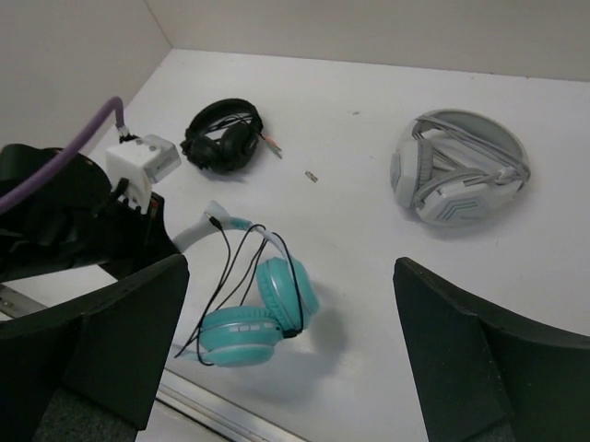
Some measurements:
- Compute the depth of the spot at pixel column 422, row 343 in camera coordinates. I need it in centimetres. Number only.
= 11.4
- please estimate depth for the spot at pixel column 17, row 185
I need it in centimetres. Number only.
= 23.9
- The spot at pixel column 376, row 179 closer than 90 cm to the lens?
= Yes
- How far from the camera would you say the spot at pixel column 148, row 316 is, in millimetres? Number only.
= 113
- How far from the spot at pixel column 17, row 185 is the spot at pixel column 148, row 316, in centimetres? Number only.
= 19.7
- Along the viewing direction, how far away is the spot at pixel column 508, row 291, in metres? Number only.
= 0.489
